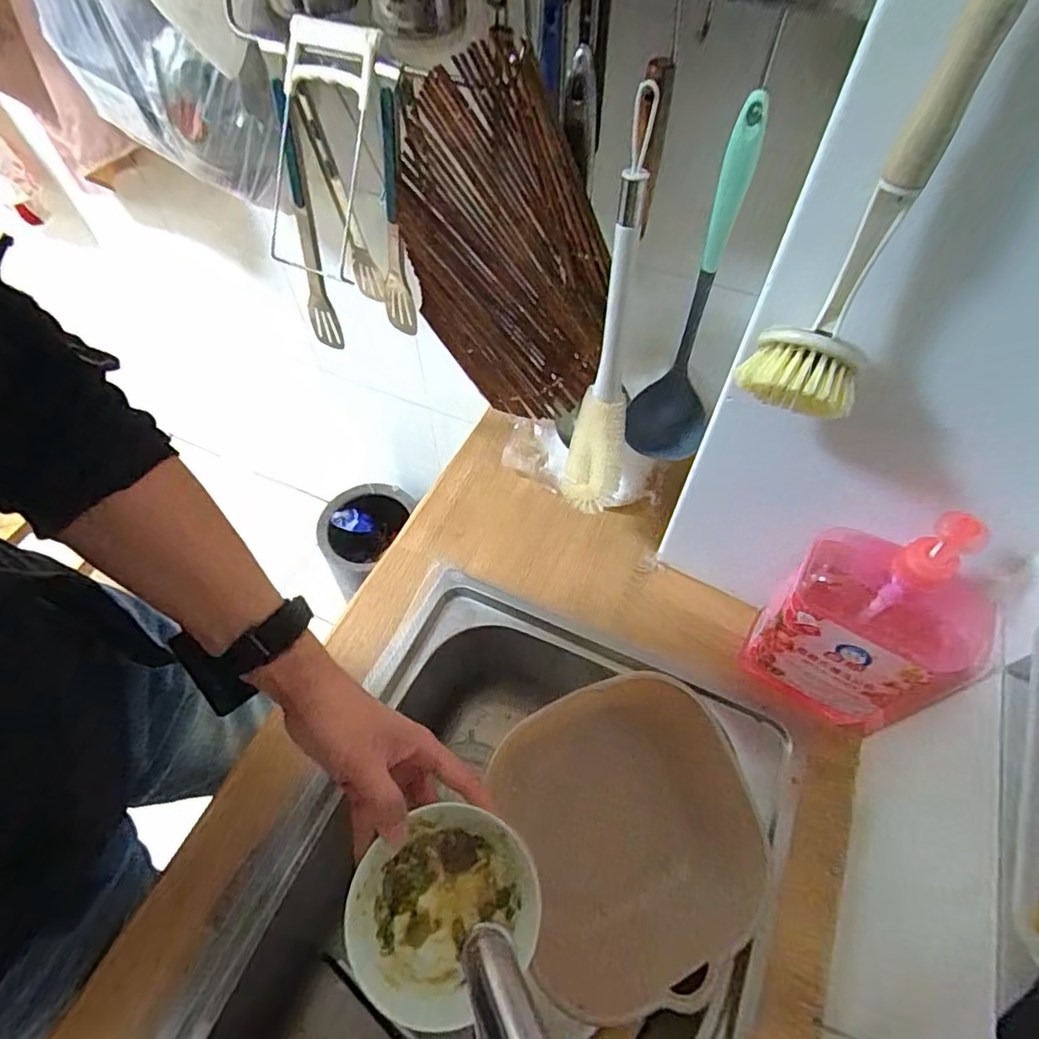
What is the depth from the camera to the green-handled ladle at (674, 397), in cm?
48.9
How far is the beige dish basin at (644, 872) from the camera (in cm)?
54.1
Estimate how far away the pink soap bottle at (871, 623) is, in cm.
51.3
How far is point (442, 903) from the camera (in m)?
0.354
